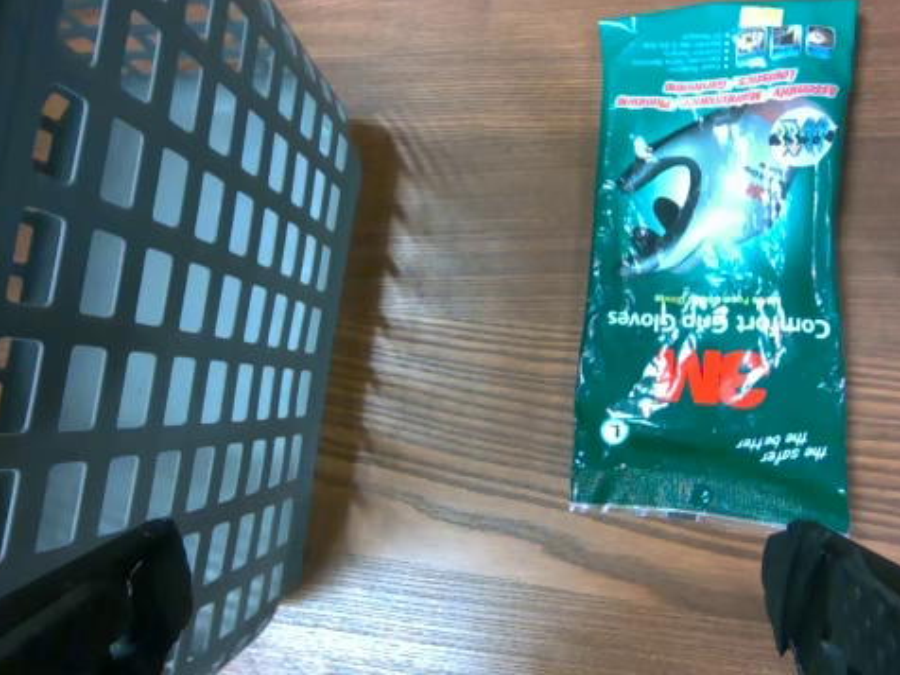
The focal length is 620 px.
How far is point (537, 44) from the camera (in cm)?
39.6
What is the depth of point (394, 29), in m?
0.424
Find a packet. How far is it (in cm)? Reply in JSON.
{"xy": [713, 363], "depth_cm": 33.1}
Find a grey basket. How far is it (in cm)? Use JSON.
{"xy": [116, 237], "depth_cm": 19.5}
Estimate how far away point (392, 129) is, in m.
0.415
